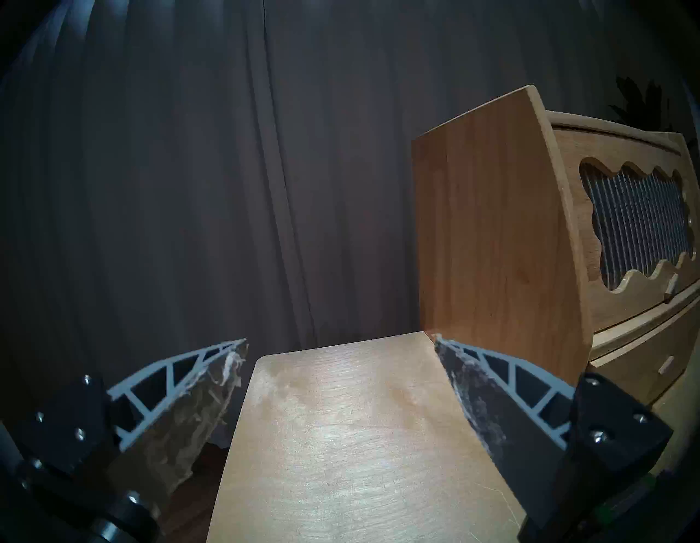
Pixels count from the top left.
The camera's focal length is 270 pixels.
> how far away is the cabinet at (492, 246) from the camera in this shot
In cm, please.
30.6 centimeters
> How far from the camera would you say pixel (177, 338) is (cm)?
104.3 centimeters
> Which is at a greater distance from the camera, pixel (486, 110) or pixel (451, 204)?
pixel (451, 204)
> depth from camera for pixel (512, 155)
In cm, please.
24.5 centimeters
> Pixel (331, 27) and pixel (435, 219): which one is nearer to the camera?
pixel (435, 219)
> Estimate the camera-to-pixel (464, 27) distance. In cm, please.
91.7 centimeters
